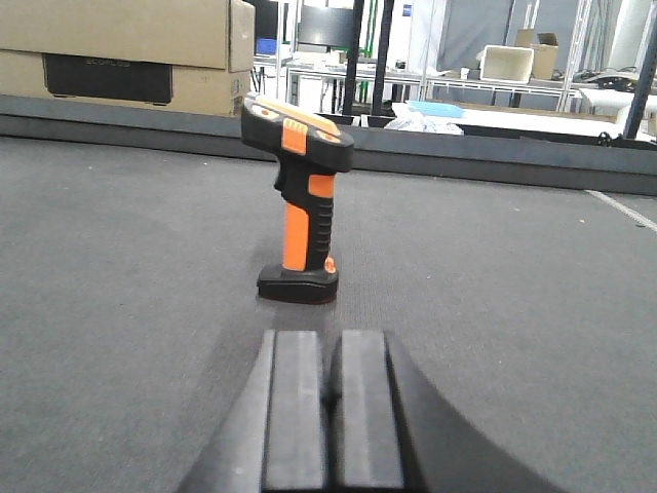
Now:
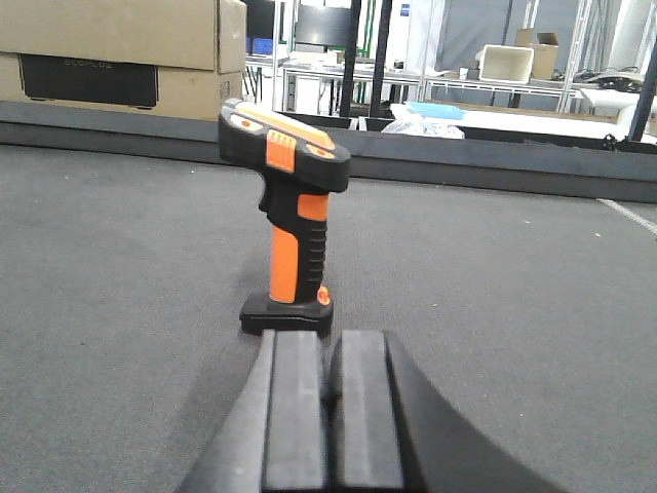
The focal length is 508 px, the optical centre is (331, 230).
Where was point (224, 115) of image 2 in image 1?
[246, 105]
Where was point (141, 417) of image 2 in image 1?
[177, 359]
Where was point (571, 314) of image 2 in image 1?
[551, 286]
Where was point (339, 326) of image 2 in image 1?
[343, 293]
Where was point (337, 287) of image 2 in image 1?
[341, 261]
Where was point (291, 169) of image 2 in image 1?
[303, 152]
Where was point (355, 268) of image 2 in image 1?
[358, 247]
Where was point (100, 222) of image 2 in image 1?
[125, 206]
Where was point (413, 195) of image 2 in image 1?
[412, 186]
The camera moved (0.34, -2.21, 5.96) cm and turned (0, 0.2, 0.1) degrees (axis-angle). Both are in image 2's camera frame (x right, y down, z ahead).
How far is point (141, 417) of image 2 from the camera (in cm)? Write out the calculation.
Match in image 1: (177, 359)
Lens distortion: small
Without the rotation = (177, 359) rotated by (0, -0.2, -0.1) degrees = (175, 359)
Parallax in y = 359 - 417 = -58 px
Pixels from centre = 359 - 230 = 129 px
Depth = (focal length * move down - pixels from centre * move ahead) / parallax = (508 * (-2.21) - 129 * 5.96) / (-58) = (-1122.68 - 768.84) / (-58) = -1891.52 / (-58) = 32.6 cm
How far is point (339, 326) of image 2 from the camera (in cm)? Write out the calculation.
Match in image 1: (343, 293)
Lens distortion: small
Without the rotation = (343, 293) rotated by (0, -0.2, -0.1) degrees = (341, 293)
Parallax in y = 293 - 326 = -33 px
Pixels from centre = 293 - 230 = 63 px
Depth = (focal length * move down - pixels from centre * move ahead) / parallax = (508 * (-2.21) - 63 * 5.96) / (-33) = (-1122.68 - 375.48) / (-33) = -1498.16 / (-33) = 45.4 cm
